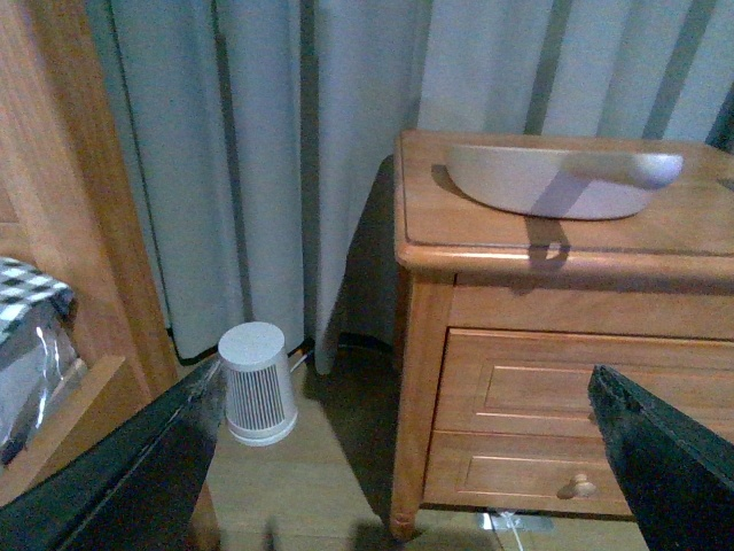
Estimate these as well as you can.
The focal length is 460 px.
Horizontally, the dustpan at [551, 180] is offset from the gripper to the right.
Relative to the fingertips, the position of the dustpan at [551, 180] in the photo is higher.
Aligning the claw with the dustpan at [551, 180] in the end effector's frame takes 152 millimetres to the right and 53 millimetres down.
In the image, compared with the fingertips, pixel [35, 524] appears lower.
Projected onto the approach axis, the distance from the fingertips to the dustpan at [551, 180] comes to 310 millimetres.
